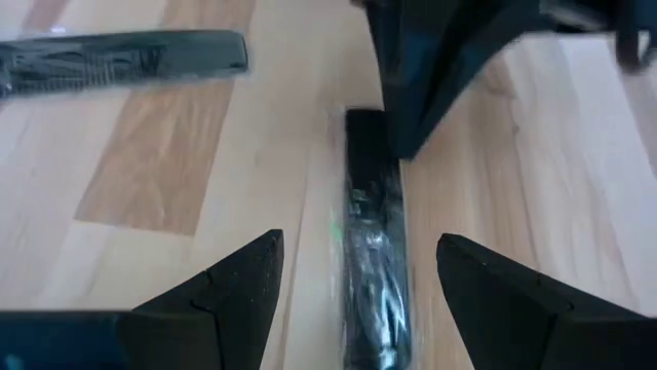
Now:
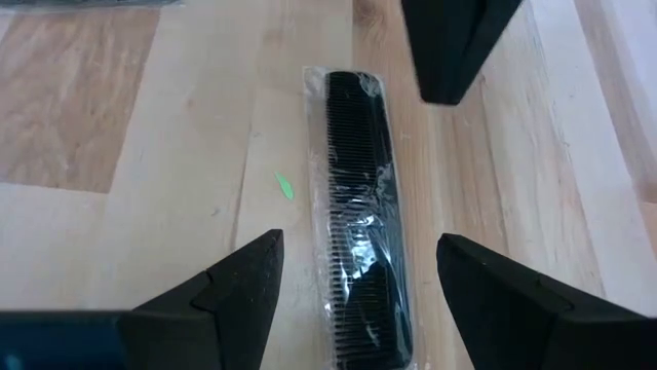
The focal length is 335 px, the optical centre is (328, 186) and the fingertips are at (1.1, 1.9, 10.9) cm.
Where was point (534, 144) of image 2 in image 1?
[568, 190]
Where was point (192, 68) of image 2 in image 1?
[259, 130]
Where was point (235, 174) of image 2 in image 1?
[293, 221]
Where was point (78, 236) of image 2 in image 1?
[171, 271]
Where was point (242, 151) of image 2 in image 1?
[299, 202]
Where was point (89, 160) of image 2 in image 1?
[180, 209]
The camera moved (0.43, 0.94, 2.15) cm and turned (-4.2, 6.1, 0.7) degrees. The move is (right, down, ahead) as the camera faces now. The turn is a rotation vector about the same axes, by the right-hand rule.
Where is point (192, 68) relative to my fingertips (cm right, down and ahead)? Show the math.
Same point in image 1: (259, 130)
Lens distortion: small
With the camera's turn undone = (259, 130) rotated by (4.2, -6.1, -0.7) degrees = (219, 103)
Shift in y = 103 - 68 = 35 px
Pixels from centre = 103 - 186 = -83 px
Depth = (focal length × move down - pixels from centre × move ahead) / shift = (335 × 0.94 - (-83) × 2.15) / 35 = (314.9 - (-178.45)) / 35 = 493.35 / 35 = 14.1 cm
Right of the camera = (x - centre x) × depth / focal length = (192 - 328) × 14.1 / 335 = -5.7 cm
Down from the camera = (y - centre y) × depth / focal length = (68 - 186) × 14.1 / 335 = -5.0 cm
Offset = (right, down, depth) - fingertips = (-5.7, -5.0, 14.1) - (1.1, 1.9, 10.9) = (-6.8, -6.9, 3.2) cm
Is that point where the fingertips would close? no
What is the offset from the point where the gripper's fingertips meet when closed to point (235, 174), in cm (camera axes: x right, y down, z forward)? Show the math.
Same point in image 1: (293, 221)
Lens distortion: small
With the camera's turn undone = (293, 221) rotated by (4.2, -6.1, -0.7) degrees = (257, 197)
Shift in y = 197 - 174 = 23 px
Pixels from centre = 197 - 186 = 11 px
Depth = (focal length × move down - pixels from centre × move ahead) / shift = (335 × 0.94 - 11 × 2.15) / 23 = (314.9 - 23.65) / 23 = 291.25 / 23 = 12.7 cm
Right of the camera = (x - centre x) × depth / focal length = (235 - 328) × 12.7 / 335 = -3.5 cm
Down from the camera = (y - centre y) × depth / focal length = (174 - 186) × 12.7 / 335 = -0.5 cm
Offset = (right, down, depth) - fingertips = (-3.5, -0.5, 12.7) - (1.1, 1.9, 10.9) = (-4.6, -2.4, 1.8) cm
Is that point where the fingertips would close? no
